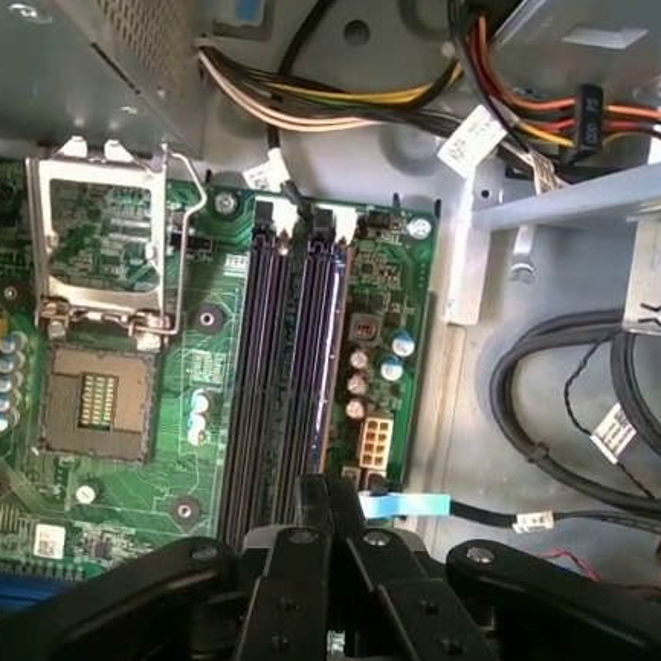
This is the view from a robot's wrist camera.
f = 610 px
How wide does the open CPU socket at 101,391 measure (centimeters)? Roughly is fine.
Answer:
Just about 4 cm.
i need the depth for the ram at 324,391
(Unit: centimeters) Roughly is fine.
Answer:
Approximately 20 cm.
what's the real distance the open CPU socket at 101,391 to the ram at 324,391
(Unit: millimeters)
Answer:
It's about 87 mm.
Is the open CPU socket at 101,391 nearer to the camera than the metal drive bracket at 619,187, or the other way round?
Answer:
The metal drive bracket, by the look of it.
